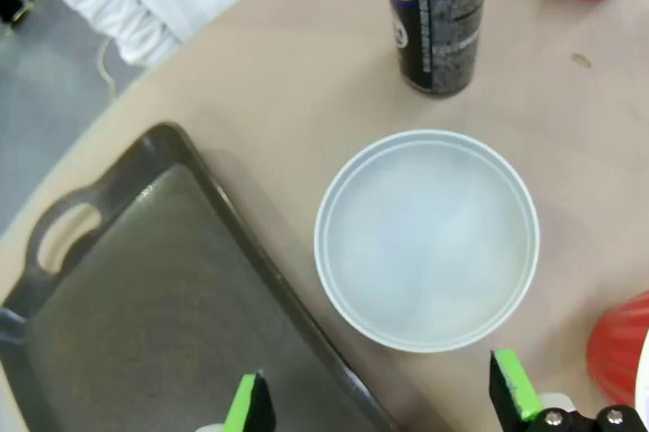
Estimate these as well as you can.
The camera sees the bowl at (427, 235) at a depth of 24.1cm.
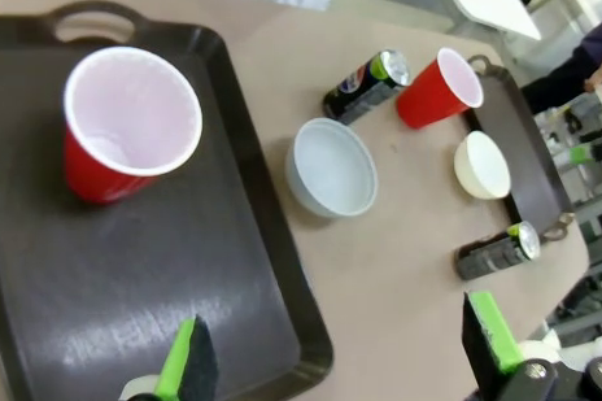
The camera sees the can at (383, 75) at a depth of 52.8cm.
